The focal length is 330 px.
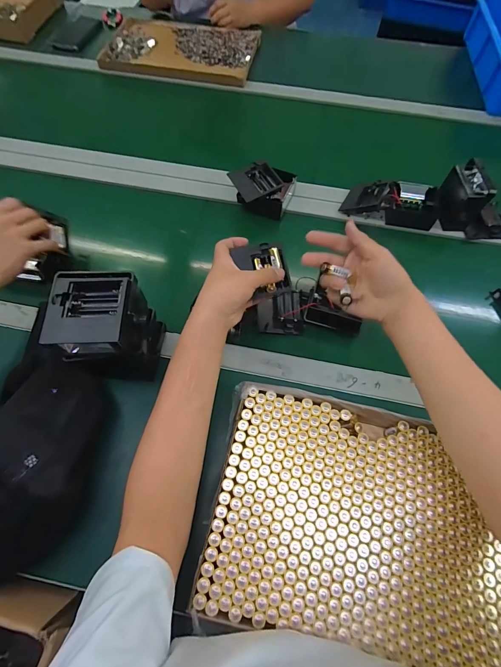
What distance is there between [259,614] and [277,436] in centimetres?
18.0

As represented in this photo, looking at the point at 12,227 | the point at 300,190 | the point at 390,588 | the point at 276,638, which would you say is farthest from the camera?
the point at 300,190

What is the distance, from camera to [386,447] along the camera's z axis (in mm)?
408

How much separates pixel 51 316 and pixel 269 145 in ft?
3.500

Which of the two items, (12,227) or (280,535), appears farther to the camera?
(12,227)

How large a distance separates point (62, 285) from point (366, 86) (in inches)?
50.67

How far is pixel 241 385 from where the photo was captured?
445 millimetres

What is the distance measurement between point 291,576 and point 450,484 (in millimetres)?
214

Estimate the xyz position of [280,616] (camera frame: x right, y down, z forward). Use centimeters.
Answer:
(3.1, 29.5, 34.2)

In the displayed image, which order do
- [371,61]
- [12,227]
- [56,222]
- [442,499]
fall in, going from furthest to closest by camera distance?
[371,61] > [56,222] > [12,227] > [442,499]

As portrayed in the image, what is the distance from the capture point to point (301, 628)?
0.337 metres

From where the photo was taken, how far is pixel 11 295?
26.40 inches

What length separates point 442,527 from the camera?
373 millimetres

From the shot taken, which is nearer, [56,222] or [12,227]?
[12,227]

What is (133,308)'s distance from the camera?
381 millimetres

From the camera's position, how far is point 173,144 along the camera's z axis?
1.150 m

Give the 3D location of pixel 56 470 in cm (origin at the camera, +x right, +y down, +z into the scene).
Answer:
(-22.6, 15.9, 38.3)

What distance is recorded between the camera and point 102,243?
945 millimetres

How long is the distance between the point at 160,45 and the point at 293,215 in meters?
0.708

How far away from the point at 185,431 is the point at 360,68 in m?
1.363

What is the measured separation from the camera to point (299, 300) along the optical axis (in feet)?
1.772

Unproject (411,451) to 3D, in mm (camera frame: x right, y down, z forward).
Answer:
(200, 146, 406)

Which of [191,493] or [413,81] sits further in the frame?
[413,81]
